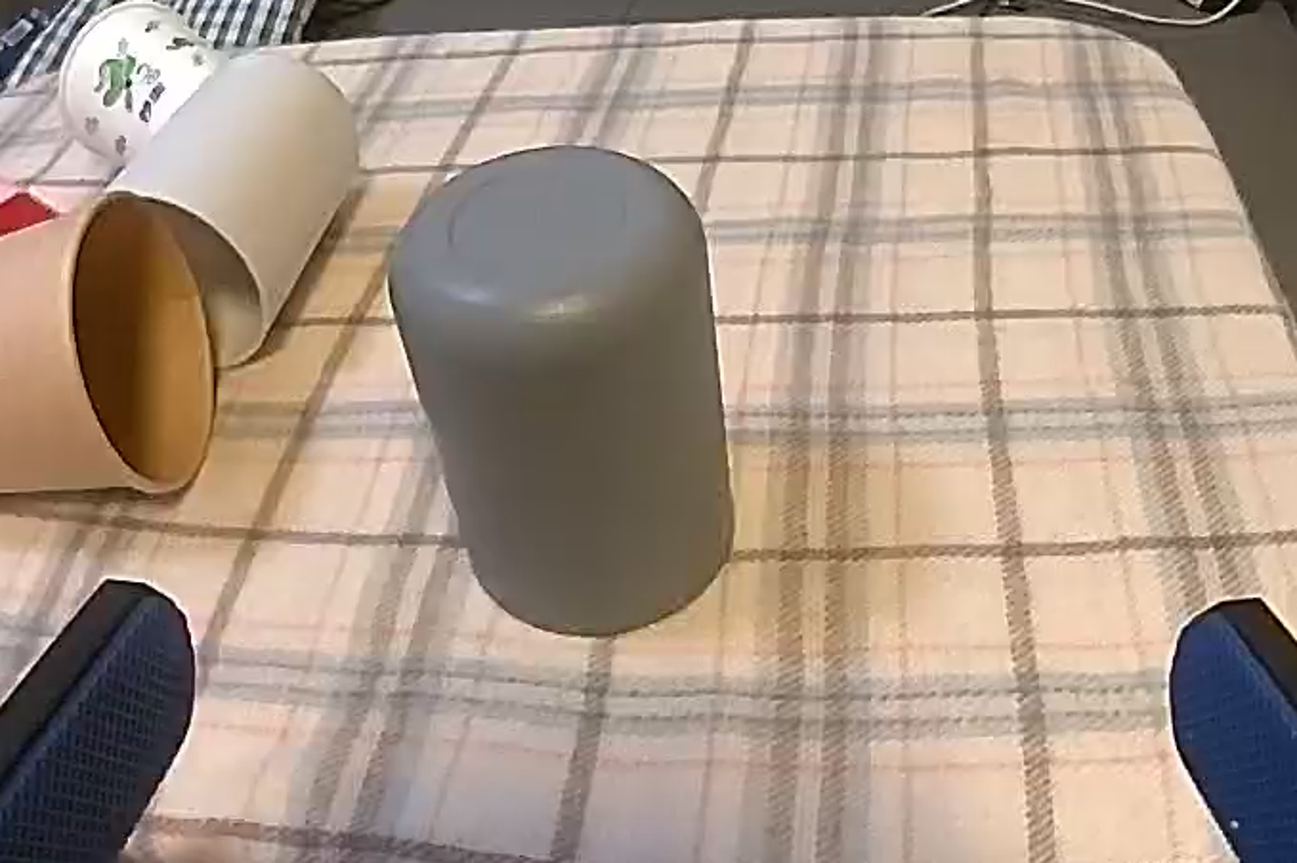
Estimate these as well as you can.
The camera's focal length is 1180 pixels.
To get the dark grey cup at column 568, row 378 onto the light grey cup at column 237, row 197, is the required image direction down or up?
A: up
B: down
A: up
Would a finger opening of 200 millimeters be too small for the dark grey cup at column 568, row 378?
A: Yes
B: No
B: No
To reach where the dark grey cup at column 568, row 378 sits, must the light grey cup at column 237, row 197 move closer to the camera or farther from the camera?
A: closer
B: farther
A: closer
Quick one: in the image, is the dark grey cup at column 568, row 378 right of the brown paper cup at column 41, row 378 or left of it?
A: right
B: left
A: right
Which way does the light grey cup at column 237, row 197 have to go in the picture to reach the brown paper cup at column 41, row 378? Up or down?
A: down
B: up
A: down
